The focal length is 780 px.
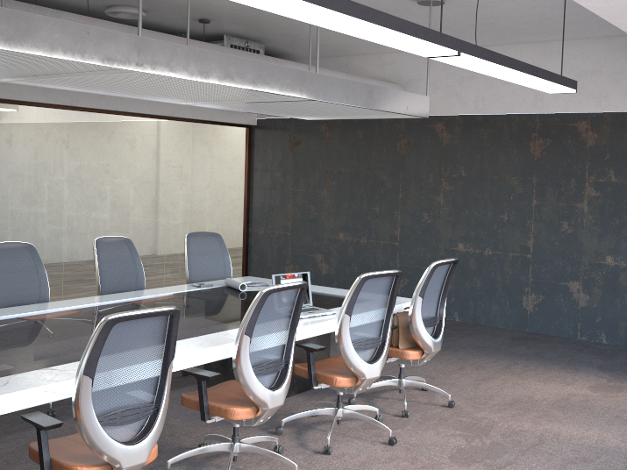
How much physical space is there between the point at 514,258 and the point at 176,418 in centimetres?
497

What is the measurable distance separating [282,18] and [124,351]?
5.33 m

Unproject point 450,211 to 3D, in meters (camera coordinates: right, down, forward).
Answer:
(1.70, -0.29, 9.58)

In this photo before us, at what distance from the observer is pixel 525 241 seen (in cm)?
901

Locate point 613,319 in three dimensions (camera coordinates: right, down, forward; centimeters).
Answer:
(329, 93, 844)

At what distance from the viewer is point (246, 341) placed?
4223 mm

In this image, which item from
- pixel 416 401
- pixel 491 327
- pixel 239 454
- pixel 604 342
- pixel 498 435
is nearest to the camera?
pixel 239 454

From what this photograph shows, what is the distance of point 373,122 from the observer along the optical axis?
10.2m

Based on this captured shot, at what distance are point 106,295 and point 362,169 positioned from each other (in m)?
4.94

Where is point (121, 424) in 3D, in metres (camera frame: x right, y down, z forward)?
(-0.84, 0.83, 3.47)

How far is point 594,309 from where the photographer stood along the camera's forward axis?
8.56 metres

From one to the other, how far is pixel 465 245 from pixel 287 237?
2805mm

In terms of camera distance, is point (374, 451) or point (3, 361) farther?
point (374, 451)

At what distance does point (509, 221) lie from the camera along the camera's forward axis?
9114 millimetres

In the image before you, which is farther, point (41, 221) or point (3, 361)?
point (41, 221)

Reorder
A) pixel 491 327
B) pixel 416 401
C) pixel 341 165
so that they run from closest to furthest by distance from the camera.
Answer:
pixel 416 401 → pixel 491 327 → pixel 341 165

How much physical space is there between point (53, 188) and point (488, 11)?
516cm

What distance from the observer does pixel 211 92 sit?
5522 millimetres

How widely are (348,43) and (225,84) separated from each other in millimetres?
4828

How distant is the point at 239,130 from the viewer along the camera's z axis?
37.2 feet

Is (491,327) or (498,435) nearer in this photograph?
(498,435)

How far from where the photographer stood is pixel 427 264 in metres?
9.81

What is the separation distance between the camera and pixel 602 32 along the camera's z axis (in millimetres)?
8081
